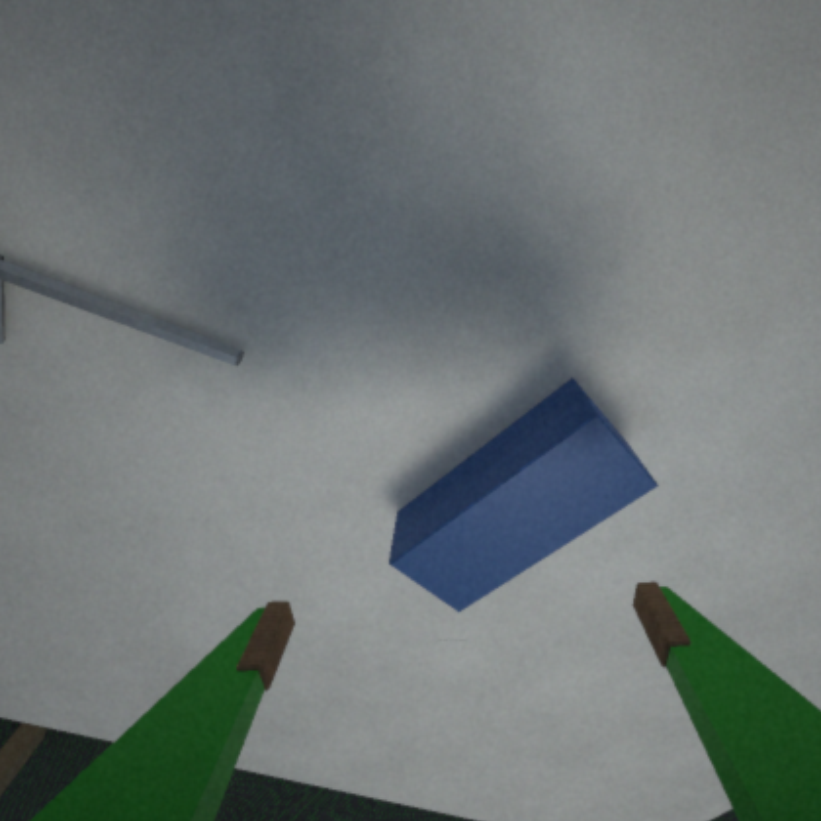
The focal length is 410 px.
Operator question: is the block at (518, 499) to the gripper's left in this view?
No

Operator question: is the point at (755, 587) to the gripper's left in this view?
No

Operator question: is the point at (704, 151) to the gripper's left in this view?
No

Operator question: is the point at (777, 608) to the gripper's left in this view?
No

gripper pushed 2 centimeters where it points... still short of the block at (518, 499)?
Yes

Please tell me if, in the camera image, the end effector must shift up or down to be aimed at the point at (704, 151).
Up

